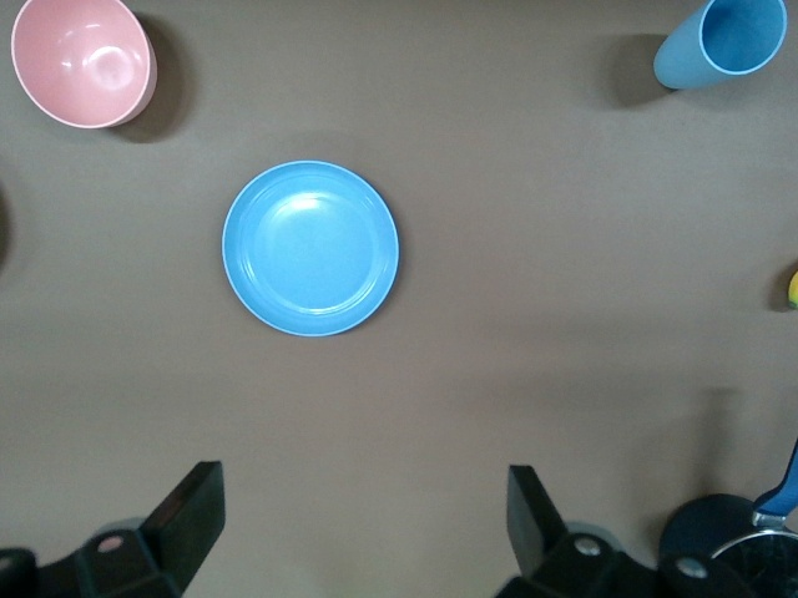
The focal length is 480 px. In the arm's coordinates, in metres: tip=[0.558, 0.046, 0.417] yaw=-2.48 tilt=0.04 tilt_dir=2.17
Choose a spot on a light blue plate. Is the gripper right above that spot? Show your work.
Light blue plate: at (311, 247)
Where the gripper would land: (390, 297)
Error right in the picture ≈ -0.091 m
Error up in the picture ≈ 0.062 m
Picture right, in the arm's axes = (cos(yaw), sin(yaw)) = (cos(-2.48), sin(-2.48)) = (-0.789, -0.614)
Picture up, in the arm's axes = (-sin(yaw), cos(yaw)) = (0.614, -0.789)
Move = error right × picture right + error up × picture up = -0.091 × (-0.789, -0.614) + 0.062 × (0.614, -0.789) = (0.110, 0.007) m
Goal = tip + move = (0.558, 0.046) + (0.110, 0.007) = (0.668, 0.053) m
Distance to move = √(0.110² + 0.007²) = 0.110 m
Lined up (within 0.02 m)? 0.110 ≥ 0.02, so no
